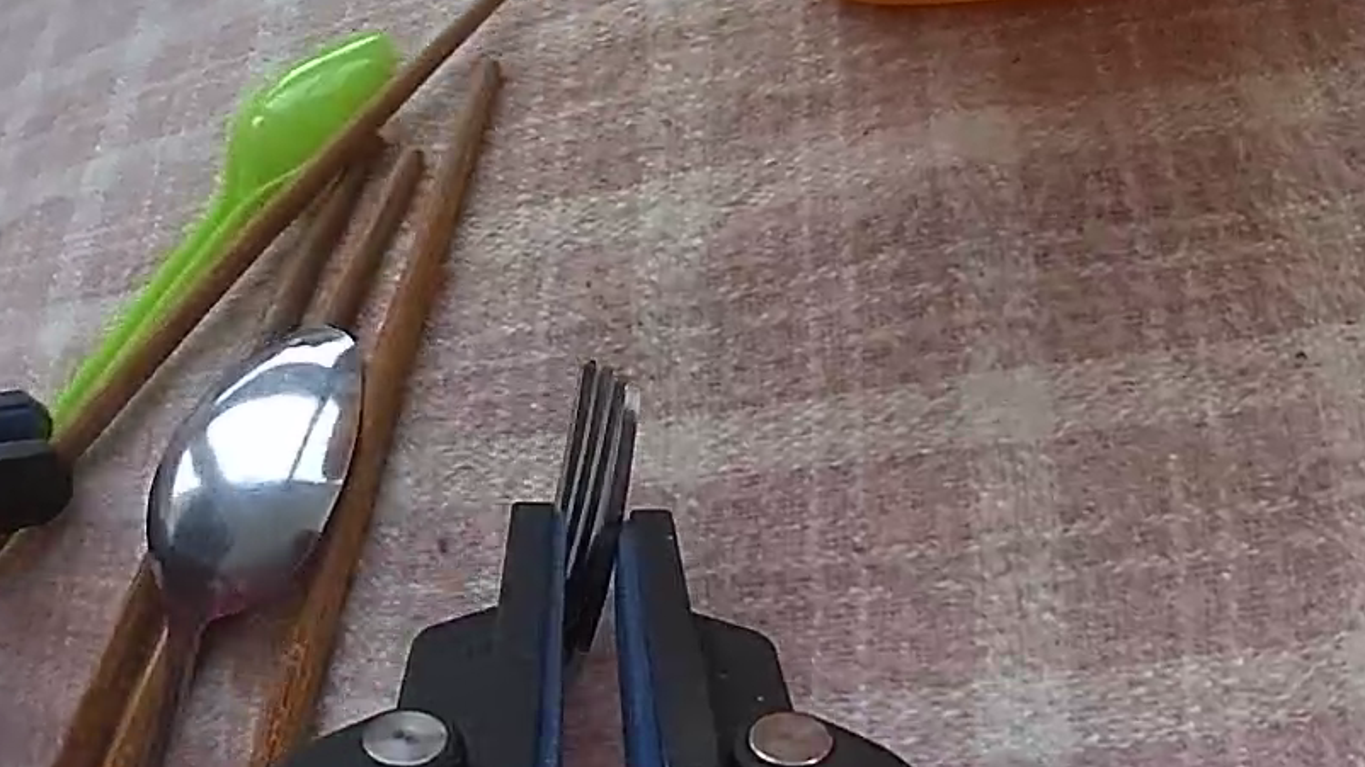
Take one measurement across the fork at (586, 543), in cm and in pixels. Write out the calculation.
Actual span ≈ 3.9 cm
Opposite edges: (574, 654), (607, 365)
Span in pixels = √((607 - 574)² + (654 - 365)²) = 291 px
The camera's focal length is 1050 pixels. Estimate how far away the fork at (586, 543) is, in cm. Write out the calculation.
Distance from the camera = focal length · actual span / span in pixels = 1050 · 3.9 / 291 = 14.1 cm
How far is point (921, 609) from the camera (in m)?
0.119
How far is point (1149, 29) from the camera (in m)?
0.138
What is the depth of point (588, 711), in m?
0.131
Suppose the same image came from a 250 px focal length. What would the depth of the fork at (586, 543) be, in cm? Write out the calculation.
Distance from the camera = focal length · actual span / span in pixels = 250 · 3.9 / 291 = 3.4 cm
